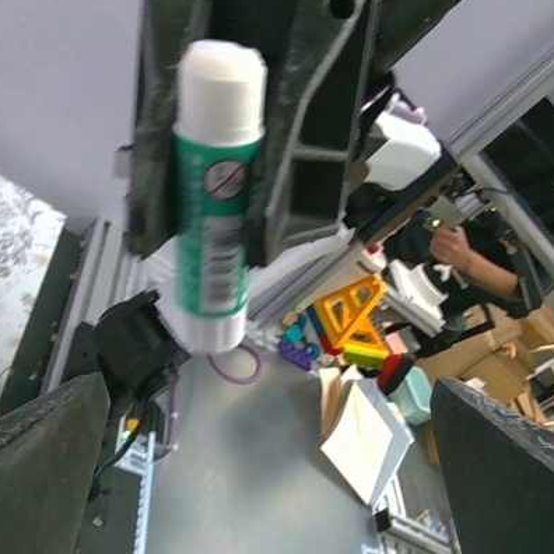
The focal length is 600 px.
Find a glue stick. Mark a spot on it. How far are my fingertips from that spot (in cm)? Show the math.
Where the fingertips would meet: at (265, 390), depth ≈ 14.9 cm
Glue stick: at (224, 70), depth ≈ 12.1 cm
Forward = object depth - fingertip depth = 12.1 - 14.9 = -2.8 cm
Right of the fingertips ≈ -0.8 cm
Down from the fingertips ≈ -6.8 cm
Straight-line distance = √(forward² + right² + down²) = √((-2.8)² + (-0.8)² + (-6.8)²) = 7.4 cm
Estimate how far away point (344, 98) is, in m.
0.184
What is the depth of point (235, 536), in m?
0.658
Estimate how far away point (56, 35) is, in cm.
69.2
